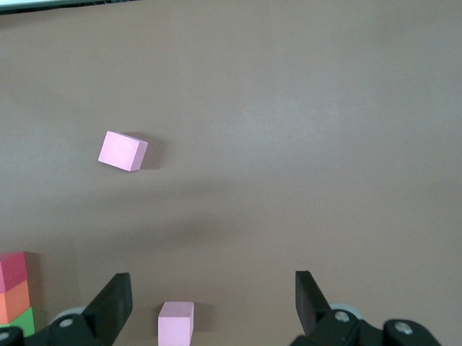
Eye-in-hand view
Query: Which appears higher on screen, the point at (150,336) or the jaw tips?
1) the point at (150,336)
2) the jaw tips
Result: 2
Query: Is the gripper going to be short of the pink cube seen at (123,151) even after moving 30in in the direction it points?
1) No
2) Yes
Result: 1
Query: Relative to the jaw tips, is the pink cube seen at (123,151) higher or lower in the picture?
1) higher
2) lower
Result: 1
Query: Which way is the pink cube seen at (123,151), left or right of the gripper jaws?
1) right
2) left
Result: 2
